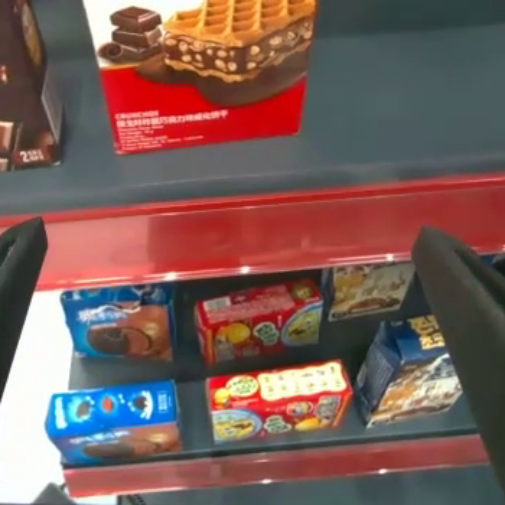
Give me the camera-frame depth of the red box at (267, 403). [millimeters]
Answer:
Estimated at 511 mm.
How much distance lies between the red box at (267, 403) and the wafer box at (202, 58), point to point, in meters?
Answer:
Around 0.378 m, point to point.
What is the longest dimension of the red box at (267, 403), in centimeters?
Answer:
Somewhere around 15.3 cm.
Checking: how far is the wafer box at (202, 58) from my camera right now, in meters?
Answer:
0.244 m, roughly.
